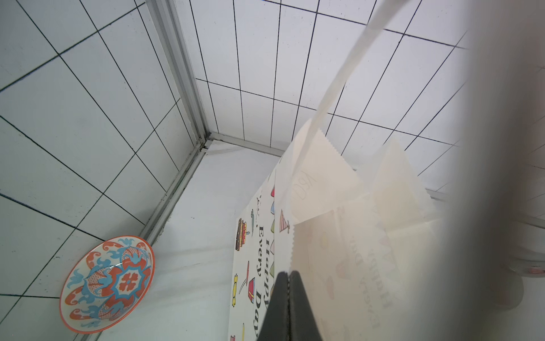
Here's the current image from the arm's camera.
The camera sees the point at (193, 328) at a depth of 30 centimetres.
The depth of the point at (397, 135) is 40 centimetres.
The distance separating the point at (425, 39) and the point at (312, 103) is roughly 19 centimetres.
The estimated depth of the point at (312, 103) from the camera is 38 centimetres.
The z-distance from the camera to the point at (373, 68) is 31 centimetres.
